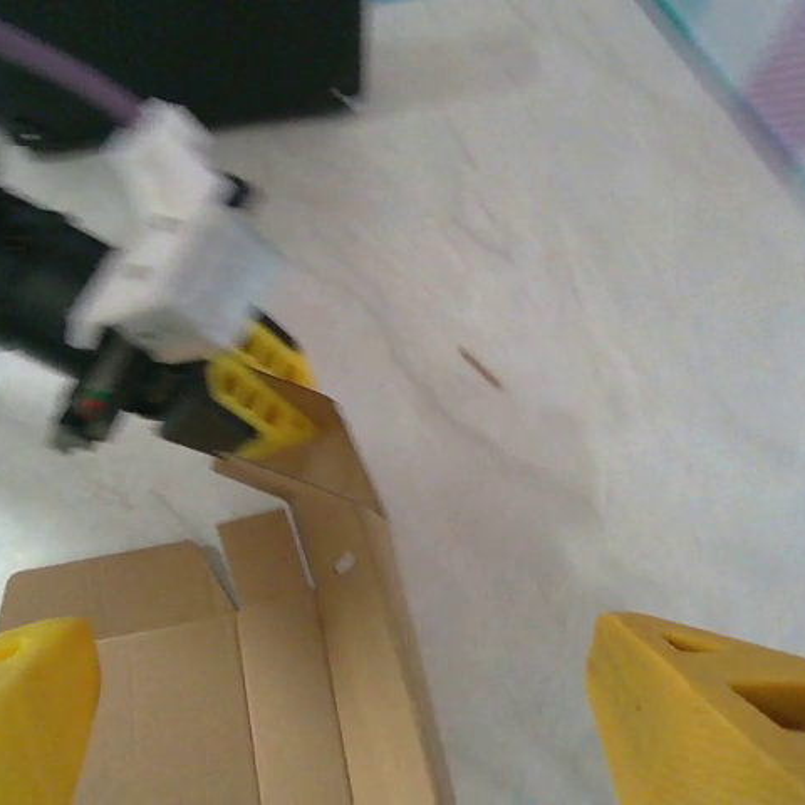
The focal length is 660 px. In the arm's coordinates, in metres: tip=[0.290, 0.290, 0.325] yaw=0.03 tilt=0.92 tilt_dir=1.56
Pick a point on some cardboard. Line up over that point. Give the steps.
Cardboard: at (279, 696)
Where the gripper would land: (319, 712)
Gap right in the image ≈ -0.023 m
Gap up in the image ≈ 0.009 m
Image right, in the arm's axes = (cos(yaw), sin(yaw)) = (cos(0.03), sin(0.03)) = (1.000, 0.030)
Image up, in the arm's axes = (-sin(yaw), cos(yaw)) = (-0.030, 1.000)
Move = gap right · image right + gap up · image up = -0.023 · (1.000, 0.030) + 0.009 · (-0.030, 1.000) = (-0.023, 0.008) m
Target = tip + move = (0.290, 0.290) + (-0.023, 0.008) = (0.267, 0.298) m
Length of the move = √((-0.023)² + 0.008²) = 0.024 m
Already lined up (within 0.02 m)? 0.024 ≥ 0.02, so no
